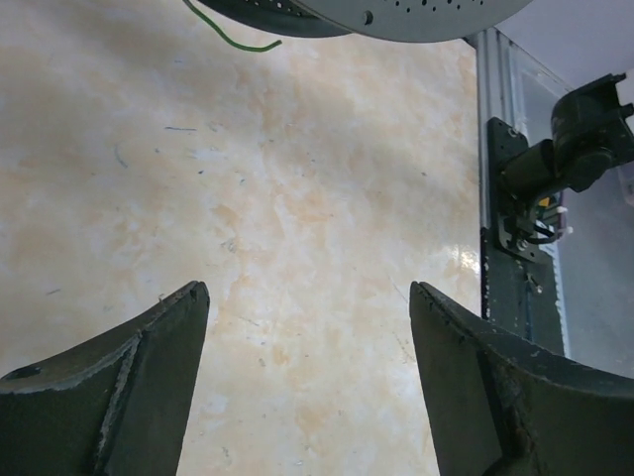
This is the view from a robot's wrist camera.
As for the spot at pixel (179,340) and the spot at pixel (556,417), the farther away is the spot at pixel (179,340).
The z-distance from the camera to the spot at pixel (324,276) is 14.0 inches.
The spot at pixel (112,349) lies at roughly 3.4 inches from the camera.
The depth offset of the spot at pixel (575,253) relative to the spot at pixel (68,370) is 19.3 inches.
Along the camera's viewing axis, the spot at pixel (15,188) is 10.2 inches out.
The segment joining the spot at pixel (556,417) and the spot at pixel (112,349) has a length of 3.2 inches.
